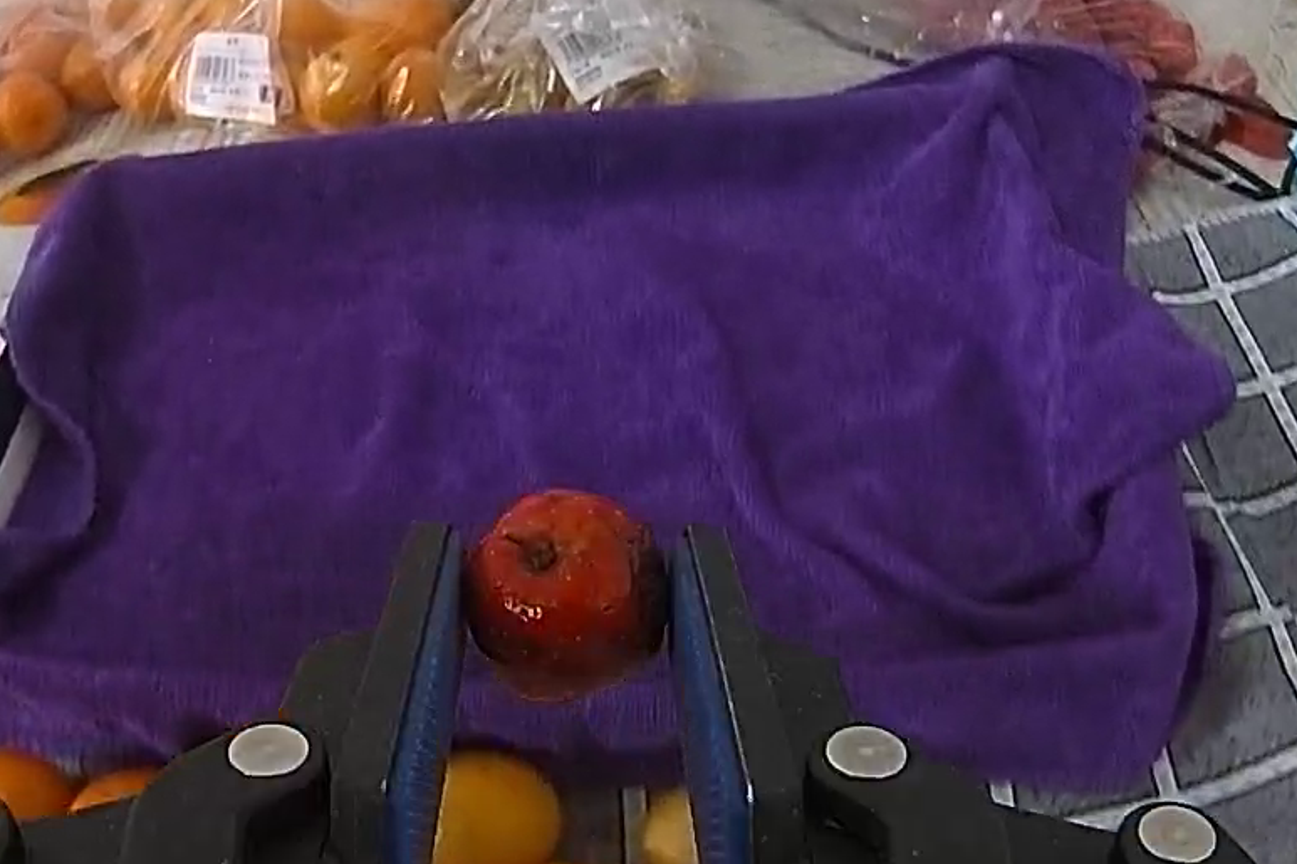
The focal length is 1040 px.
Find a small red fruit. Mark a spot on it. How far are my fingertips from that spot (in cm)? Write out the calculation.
Where the fingertips would meet: pixel (576, 580), depth: about 12.9 cm
Small red fruit: pixel (564, 579), depth: about 11.0 cm
Ahead = object depth - fingertip depth = 11.0 - 12.9 = -1.9 cm
Right of the fingertips: about -0.1 cm
Down from the fingertips: about -0.6 cm
Distance = sqrt(ahead^2 + right^2 + down^2) = sqrt((-1.9)^2 + (-0.1)^2 + (-0.6)^2) = 2.0 cm
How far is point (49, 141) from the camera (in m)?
0.444
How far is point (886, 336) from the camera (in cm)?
30.0
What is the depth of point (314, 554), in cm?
27.1
